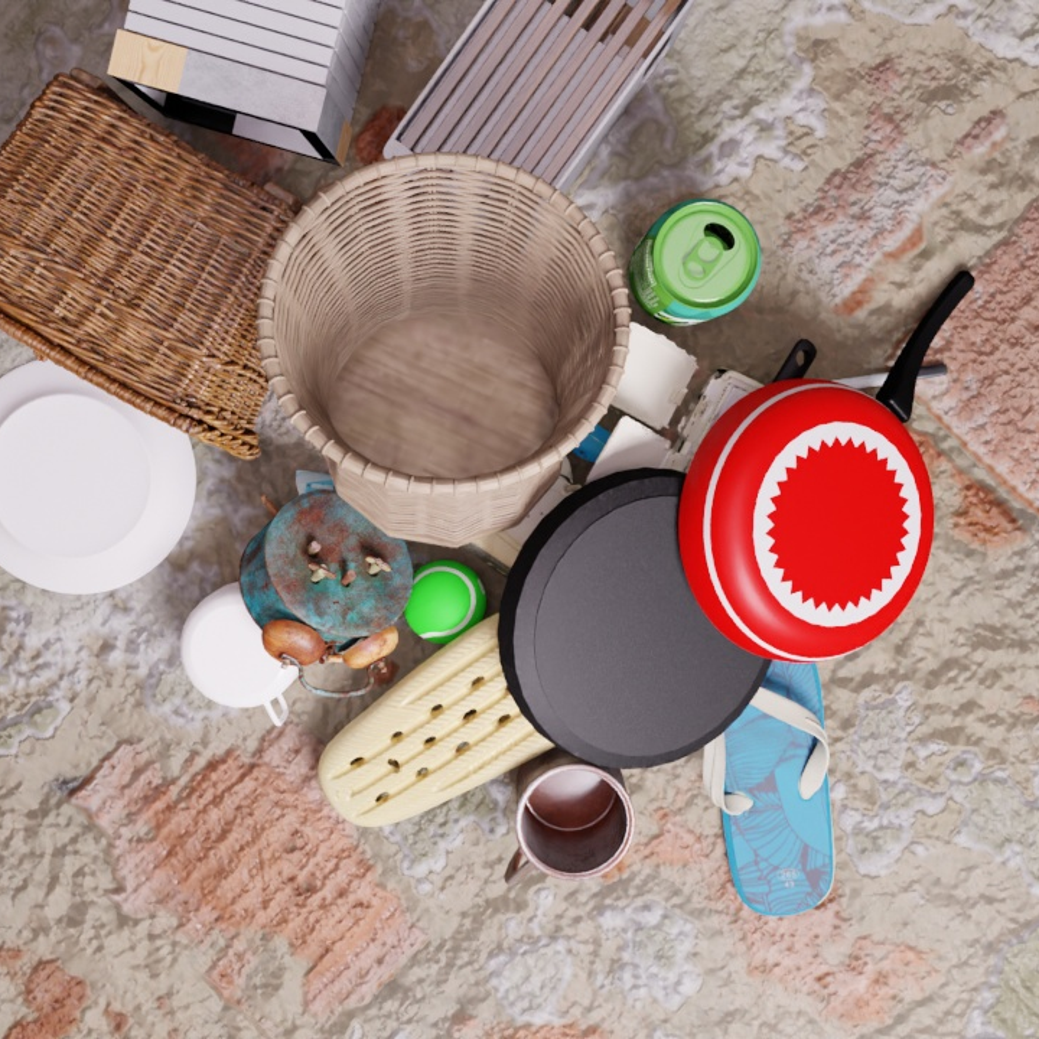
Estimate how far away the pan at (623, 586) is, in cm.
97.4
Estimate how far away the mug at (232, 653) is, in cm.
103.3
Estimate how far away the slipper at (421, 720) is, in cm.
103.9
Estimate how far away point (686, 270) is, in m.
0.931
